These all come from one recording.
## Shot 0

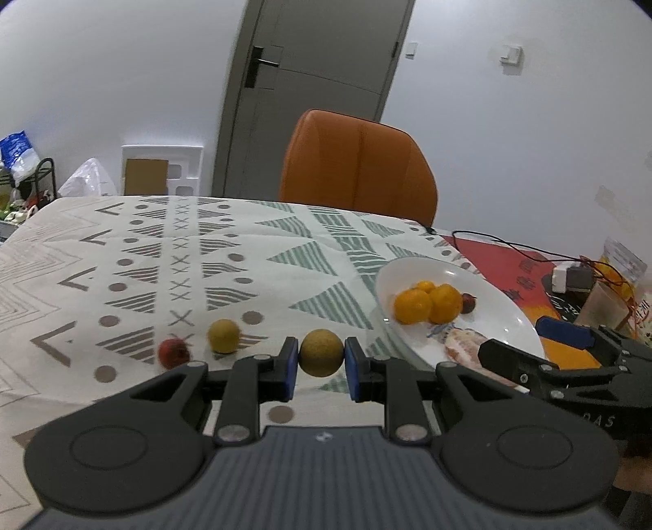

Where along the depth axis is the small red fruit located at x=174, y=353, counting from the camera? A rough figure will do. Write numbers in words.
nineteen centimetres
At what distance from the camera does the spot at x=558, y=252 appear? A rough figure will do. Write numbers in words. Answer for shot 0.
seventy-one centimetres
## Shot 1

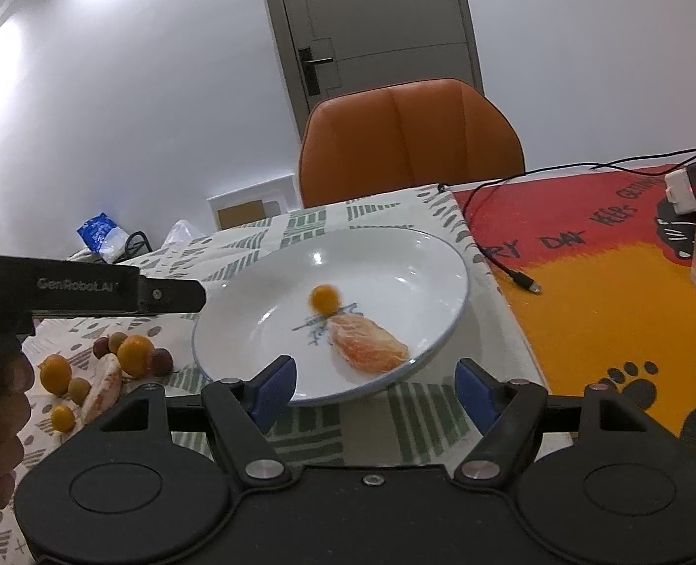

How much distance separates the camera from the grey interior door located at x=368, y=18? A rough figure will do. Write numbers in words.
one hundred thirty-four centimetres
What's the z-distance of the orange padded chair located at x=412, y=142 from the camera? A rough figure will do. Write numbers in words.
seventy-six centimetres
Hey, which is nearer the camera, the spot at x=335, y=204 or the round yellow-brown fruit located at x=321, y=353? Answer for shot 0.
the round yellow-brown fruit located at x=321, y=353
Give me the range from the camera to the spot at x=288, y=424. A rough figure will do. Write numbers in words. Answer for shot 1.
twenty-two centimetres
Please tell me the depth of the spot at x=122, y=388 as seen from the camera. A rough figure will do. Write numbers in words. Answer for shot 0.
seventeen centimetres
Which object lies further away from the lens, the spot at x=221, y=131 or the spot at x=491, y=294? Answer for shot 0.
the spot at x=221, y=131
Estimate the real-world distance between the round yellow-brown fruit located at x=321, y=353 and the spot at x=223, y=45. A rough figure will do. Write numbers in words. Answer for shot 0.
one hundred sixty-two centimetres
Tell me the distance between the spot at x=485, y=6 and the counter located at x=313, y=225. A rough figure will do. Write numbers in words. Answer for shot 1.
one hundred thirty-seven centimetres
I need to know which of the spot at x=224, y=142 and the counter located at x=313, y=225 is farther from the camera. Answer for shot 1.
the spot at x=224, y=142
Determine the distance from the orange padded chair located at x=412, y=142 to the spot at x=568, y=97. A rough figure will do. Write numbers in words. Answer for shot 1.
fifty-six centimetres
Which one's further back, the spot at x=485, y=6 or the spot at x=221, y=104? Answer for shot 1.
the spot at x=221, y=104
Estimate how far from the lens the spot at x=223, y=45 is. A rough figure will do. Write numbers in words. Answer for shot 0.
one hundred fourteen centimetres
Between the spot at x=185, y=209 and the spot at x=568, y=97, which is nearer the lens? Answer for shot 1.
the spot at x=568, y=97
